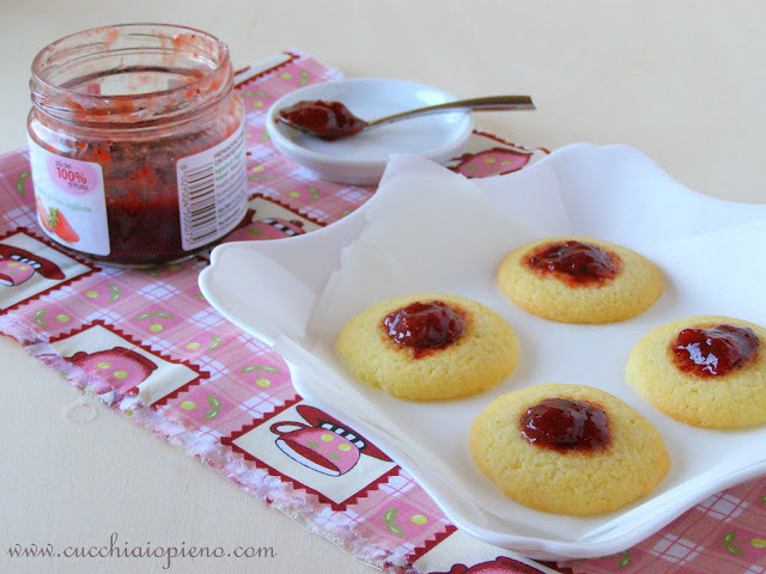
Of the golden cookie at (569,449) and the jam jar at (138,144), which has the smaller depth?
golden cookie
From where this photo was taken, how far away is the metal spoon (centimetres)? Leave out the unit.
64.1
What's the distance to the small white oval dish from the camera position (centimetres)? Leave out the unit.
64.2
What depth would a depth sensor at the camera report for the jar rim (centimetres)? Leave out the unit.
58.0
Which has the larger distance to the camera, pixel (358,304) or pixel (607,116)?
pixel (607,116)
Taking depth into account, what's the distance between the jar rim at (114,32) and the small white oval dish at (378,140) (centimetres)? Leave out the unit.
12.6
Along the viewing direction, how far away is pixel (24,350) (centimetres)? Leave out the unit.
50.9
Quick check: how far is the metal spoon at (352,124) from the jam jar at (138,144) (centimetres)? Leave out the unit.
13.3
